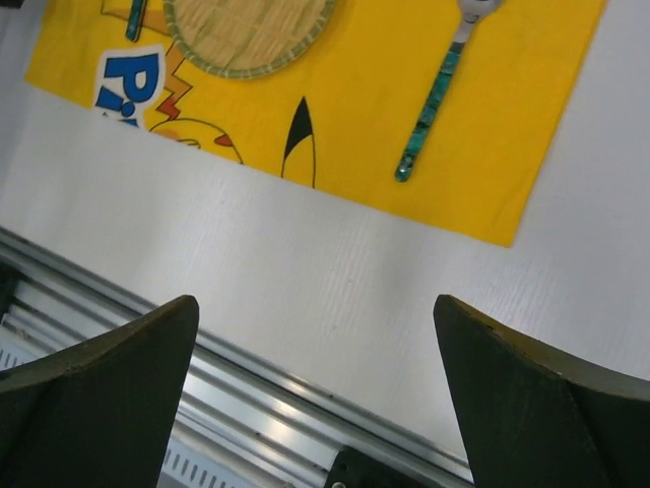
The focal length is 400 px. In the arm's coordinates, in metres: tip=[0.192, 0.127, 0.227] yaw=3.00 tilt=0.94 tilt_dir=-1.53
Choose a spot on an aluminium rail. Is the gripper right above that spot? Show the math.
Aluminium rail: at (254, 397)
Where the gripper would land: (374, 280)
Gap right in the picture ≈ -0.117 m
Gap up in the picture ≈ -0.116 m
Picture right, in the arm's axes = (cos(yaw), sin(yaw)) = (cos(3.00), sin(3.00)) = (-0.990, 0.141)
Picture up, in the arm's axes = (-sin(yaw), cos(yaw)) = (-0.141, -0.990)
Move = gap right * picture right + gap up * picture up = -0.117 * (-0.990, 0.141) + (-0.116) * (-0.141, -0.990) = (0.132, 0.098) m
Target = tip + move = (0.192, 0.127) + (0.132, 0.098) = (0.324, 0.225) m
Length of the move = sqrt(0.132^2 + 0.098^2) = 0.164 m
Lined up (within 0.02 m)? 0.164 >= 0.02, so no
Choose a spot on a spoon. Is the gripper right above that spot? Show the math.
Spoon: at (432, 112)
Where the gripper would land: (374, 280)
Gap right in the picture ≈ 0.050 m
Gap up in the picture ≈ 0.145 m
Picture right, in the arm's axes = (cos(yaw), sin(yaw)) = (cos(3.00), sin(3.00)) = (-0.990, 0.141)
Picture up, in the arm's axes = (-sin(yaw), cos(yaw)) = (-0.141, -0.990)
Move = gap right * picture right + gap up * picture up = 0.050 * (-0.990, 0.141) + 0.145 * (-0.141, -0.990) = (-0.070, -0.136) m
Target = tip + move = (0.192, 0.127) + (-0.070, -0.136) = (0.122, -0.009) m
Length of the move = sqrt((-0.070)^2 + (-0.136)^2) = 0.153 m
Lined up (within 0.02 m)? 0.153 >= 0.02, so no
